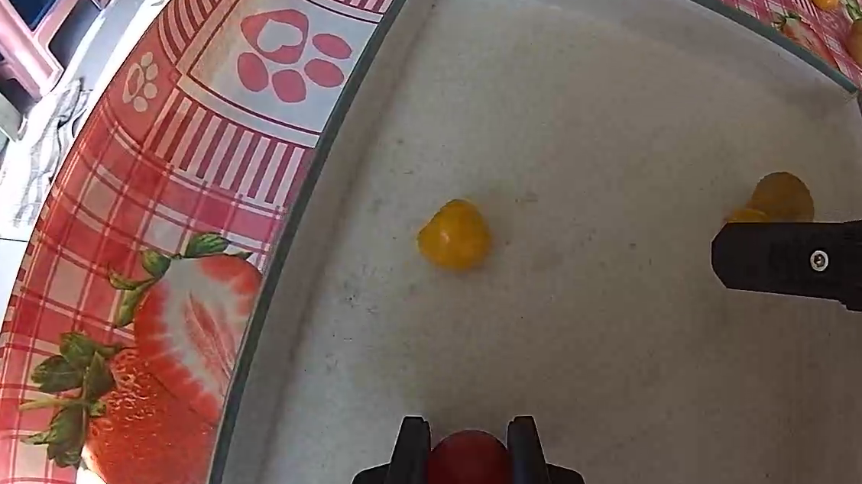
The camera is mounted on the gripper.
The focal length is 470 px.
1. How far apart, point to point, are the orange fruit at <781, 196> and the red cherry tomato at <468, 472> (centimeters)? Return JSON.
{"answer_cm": 14.4}
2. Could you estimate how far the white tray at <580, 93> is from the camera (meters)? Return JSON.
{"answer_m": 0.166}
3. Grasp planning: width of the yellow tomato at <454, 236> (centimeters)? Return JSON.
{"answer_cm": 2.0}
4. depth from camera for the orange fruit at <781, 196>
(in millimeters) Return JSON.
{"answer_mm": 142}
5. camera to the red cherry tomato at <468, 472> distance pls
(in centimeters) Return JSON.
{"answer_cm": 11.1}
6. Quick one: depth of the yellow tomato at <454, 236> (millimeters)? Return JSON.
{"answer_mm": 130}
